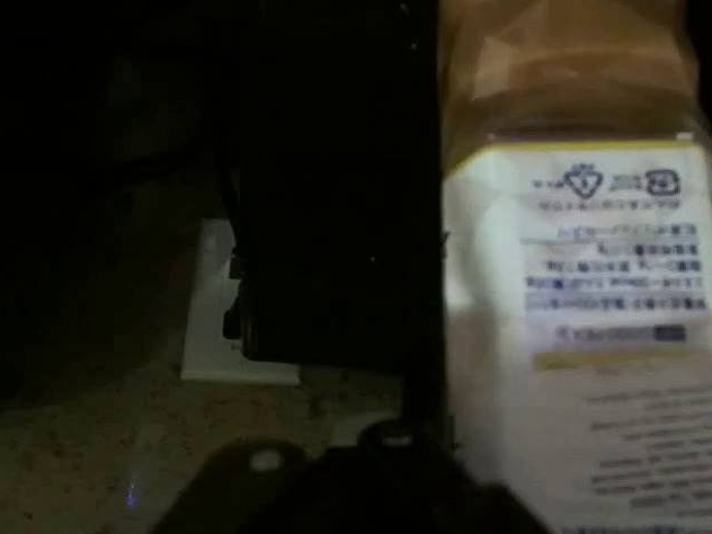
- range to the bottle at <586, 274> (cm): 14.4
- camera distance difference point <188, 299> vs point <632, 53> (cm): 35.9
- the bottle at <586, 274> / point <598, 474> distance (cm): 3.6
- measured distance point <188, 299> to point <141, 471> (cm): 10.9
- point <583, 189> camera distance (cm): 15.1
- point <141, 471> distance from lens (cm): 46.8
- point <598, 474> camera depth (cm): 12.6
